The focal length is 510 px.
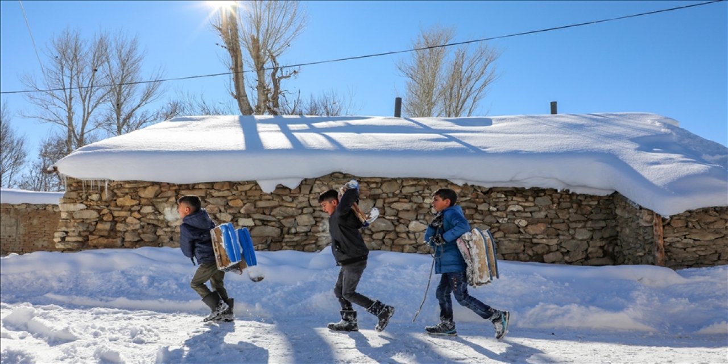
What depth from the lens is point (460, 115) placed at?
22234 millimetres

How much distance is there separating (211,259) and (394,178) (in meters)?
3.84

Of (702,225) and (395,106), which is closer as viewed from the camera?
(702,225)

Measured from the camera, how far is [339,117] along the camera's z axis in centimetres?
1192

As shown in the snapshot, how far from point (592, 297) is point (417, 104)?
17.2m

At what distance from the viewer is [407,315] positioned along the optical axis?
5645 mm

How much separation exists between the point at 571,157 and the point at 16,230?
15149mm

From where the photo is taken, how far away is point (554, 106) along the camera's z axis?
14.3 m

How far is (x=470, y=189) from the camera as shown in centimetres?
808

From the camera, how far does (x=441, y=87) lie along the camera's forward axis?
22.1 meters

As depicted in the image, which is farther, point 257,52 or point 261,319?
point 257,52

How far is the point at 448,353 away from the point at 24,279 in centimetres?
565

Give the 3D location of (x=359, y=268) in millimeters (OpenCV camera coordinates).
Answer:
(-38, 783, 4582)

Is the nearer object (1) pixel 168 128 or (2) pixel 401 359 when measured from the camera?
(2) pixel 401 359

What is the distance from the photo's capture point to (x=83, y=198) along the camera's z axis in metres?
8.31

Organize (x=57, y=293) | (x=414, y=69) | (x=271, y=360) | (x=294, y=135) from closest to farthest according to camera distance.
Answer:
(x=271, y=360) < (x=57, y=293) < (x=294, y=135) < (x=414, y=69)

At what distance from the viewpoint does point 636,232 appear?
7.48 m

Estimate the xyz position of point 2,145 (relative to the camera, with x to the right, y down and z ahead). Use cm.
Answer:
(-1924, -195, 2703)

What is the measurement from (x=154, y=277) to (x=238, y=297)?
136cm

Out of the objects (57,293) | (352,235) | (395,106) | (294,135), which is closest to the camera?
(352,235)

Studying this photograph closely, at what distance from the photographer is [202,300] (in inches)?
191

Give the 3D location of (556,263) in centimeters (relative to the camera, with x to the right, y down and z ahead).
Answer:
(303, 129, 800)

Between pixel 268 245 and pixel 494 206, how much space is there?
143 inches
